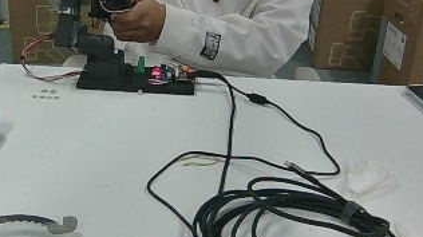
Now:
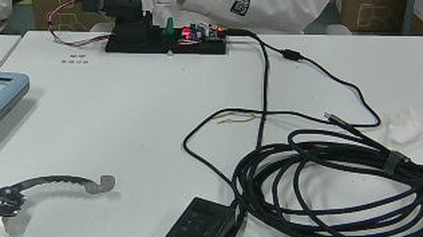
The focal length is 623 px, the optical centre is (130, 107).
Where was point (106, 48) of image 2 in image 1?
[77, 85]
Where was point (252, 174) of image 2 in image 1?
[212, 220]
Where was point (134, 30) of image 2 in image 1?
[106, 67]
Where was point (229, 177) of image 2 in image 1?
[190, 222]
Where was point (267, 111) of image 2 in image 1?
[230, 156]
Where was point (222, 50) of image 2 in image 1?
[191, 91]
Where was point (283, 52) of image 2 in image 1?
[249, 96]
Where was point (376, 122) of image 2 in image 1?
[336, 170]
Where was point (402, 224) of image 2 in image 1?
out of view
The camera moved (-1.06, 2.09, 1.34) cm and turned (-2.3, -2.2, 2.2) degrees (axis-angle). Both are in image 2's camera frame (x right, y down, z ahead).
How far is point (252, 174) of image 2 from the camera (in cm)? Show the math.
Match in image 1: (212, 220)
Lens distortion: small
Without the rotation = (212, 220) rotated by (2.3, 2.2, -2.2) degrees = (240, 191)
Parallax in y = 191 - 174 = 17 px
Pixels from centre = 191 - 107 = 84 px
Depth = (focal length * move down - pixels from centre * move ahead) / parallax = (623 * 2.09 - 84 * 1.34) / 17 = (1302.07 - 112.56) / 17 = 1189.51 / 17 = 70.0 cm
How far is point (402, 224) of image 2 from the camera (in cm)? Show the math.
Match in image 1: out of view, so can't triangulate
Depth by eye ~ 61.9 cm
